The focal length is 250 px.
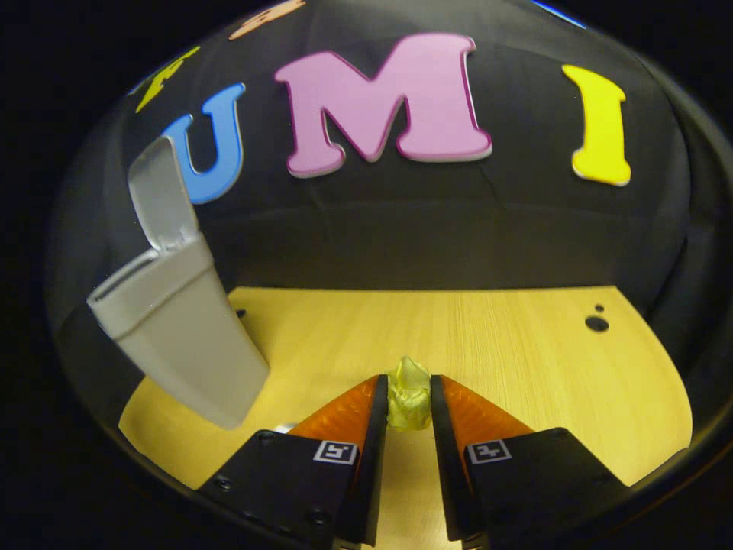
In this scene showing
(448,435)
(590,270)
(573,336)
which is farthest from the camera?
(590,270)

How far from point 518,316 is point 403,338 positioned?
23.4 centimetres

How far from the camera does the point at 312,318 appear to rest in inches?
20.96

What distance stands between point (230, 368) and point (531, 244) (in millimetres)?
577

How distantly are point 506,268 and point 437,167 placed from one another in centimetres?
26.9

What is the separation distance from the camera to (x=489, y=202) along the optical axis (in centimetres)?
36.2

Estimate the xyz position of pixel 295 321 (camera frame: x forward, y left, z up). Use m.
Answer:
(0.532, 0.165, -0.117)

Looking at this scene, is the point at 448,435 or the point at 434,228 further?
the point at 434,228

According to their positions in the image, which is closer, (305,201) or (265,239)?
(305,201)

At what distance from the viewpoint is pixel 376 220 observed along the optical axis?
445 mm

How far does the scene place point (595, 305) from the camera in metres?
0.357

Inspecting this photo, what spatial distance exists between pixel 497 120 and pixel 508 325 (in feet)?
1.353

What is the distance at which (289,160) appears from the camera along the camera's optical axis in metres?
0.398

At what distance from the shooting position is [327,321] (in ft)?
1.685

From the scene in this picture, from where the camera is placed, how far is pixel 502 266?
1.446 feet

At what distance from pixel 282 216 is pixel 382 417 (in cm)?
48.8

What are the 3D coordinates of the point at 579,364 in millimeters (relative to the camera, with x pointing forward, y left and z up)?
(258, -342, -167)

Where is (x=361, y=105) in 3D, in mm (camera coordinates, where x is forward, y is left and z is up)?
(304, 22, 311)

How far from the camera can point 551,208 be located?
32.6 cm

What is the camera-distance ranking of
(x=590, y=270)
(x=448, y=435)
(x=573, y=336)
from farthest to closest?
1. (x=590, y=270)
2. (x=573, y=336)
3. (x=448, y=435)

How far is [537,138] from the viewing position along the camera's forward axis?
0.848 ft

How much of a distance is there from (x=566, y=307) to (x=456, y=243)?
293mm

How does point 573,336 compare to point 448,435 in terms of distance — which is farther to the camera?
point 573,336
